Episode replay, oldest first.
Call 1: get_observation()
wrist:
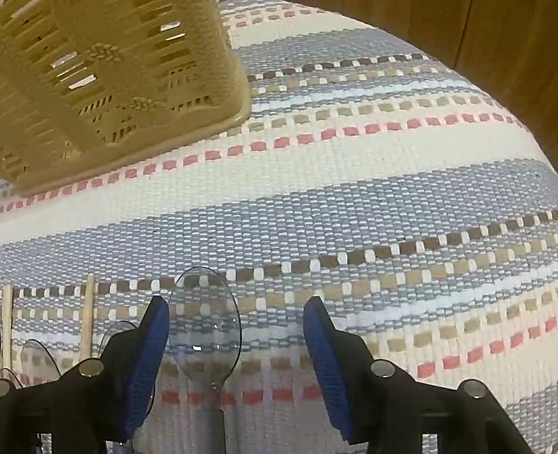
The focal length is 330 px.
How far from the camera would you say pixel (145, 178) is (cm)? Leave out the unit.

18

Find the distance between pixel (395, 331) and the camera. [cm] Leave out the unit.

14

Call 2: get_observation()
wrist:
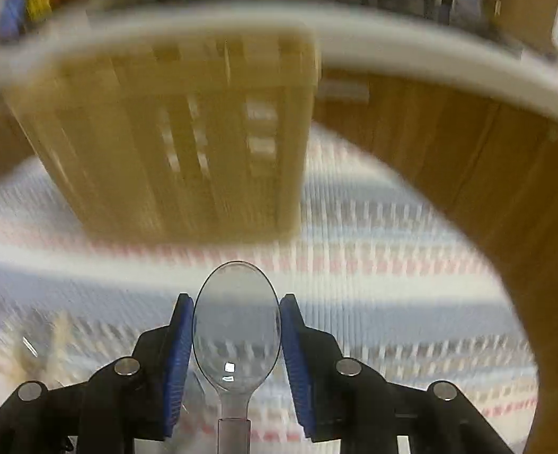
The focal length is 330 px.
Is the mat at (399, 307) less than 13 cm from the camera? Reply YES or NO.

NO.

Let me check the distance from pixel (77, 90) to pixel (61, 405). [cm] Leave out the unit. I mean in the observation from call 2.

15

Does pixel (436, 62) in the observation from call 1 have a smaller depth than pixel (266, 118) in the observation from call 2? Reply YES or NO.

NO.

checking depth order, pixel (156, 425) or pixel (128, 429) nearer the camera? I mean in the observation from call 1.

pixel (128, 429)

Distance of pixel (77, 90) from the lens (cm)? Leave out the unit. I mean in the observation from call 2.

14

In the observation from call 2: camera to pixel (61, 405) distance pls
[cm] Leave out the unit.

6

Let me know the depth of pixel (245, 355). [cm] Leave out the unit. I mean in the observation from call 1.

14

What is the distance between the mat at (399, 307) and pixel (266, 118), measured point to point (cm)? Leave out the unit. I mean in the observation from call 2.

17

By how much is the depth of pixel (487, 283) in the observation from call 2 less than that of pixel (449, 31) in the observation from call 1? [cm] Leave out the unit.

12

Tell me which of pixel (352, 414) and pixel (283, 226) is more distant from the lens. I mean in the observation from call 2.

pixel (283, 226)

